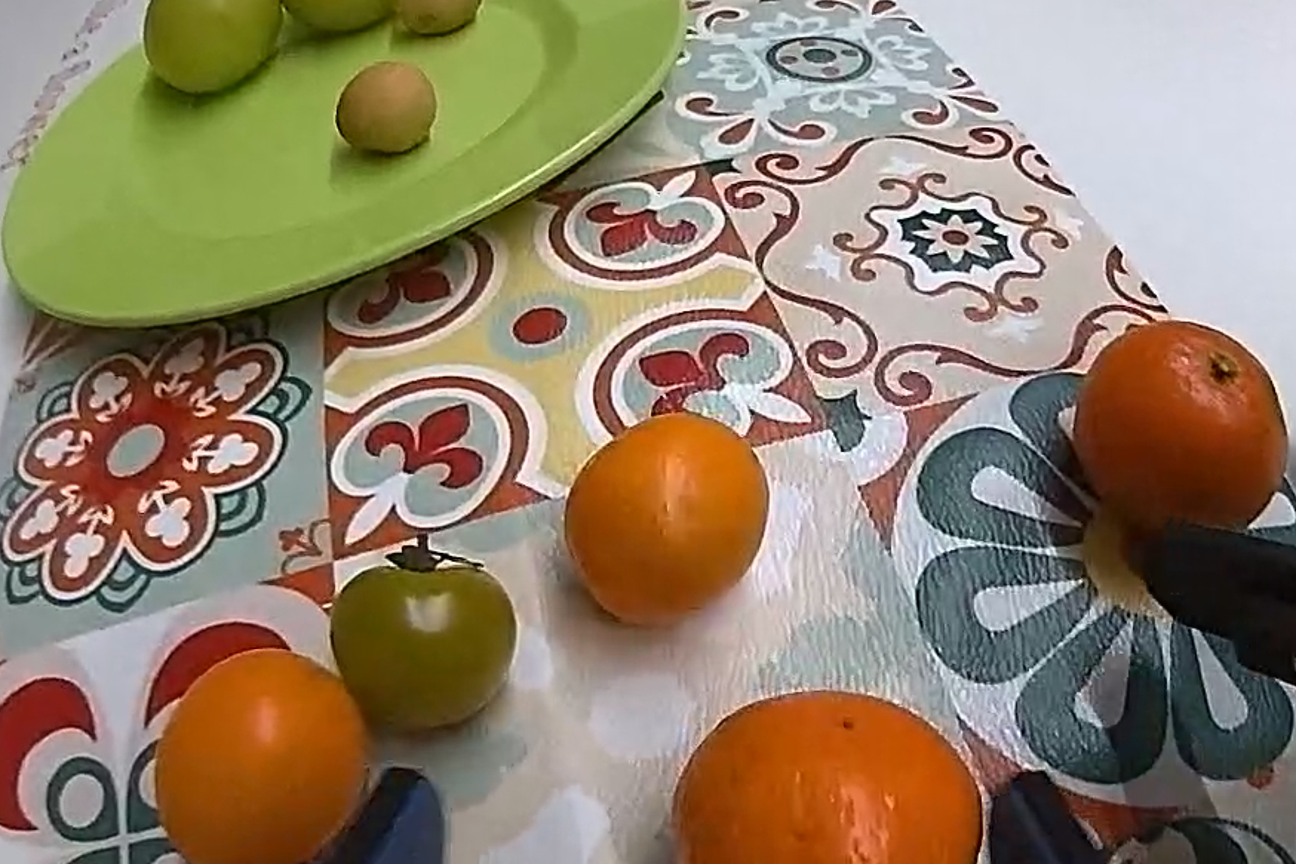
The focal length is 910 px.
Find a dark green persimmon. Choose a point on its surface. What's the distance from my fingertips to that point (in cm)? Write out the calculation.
Where the fingertips would meet: at (713, 784), depth ≈ 13.1 cm
Dark green persimmon: at (423, 645), depth ≈ 12.8 cm
Ahead = object depth − fingertip depth = 12.8 − 13.1 = -0.3 cm
Right of the fingertips ≈ -4.2 cm
Down from the fingertips ≈ -2.0 cm
Straight-line distance = √(ahead² + right² + down²) = √((-0.3)² + (-4.2)² + (-2.0)²) = 4.7 cm
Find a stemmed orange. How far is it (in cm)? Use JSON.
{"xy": [1178, 424], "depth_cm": 13.7}
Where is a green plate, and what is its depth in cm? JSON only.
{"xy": [564, 30], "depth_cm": 23.9}
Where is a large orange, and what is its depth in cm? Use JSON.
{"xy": [825, 833], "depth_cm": 10.1}
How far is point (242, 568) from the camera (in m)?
0.160
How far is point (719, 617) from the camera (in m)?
0.153
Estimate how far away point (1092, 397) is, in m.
0.149
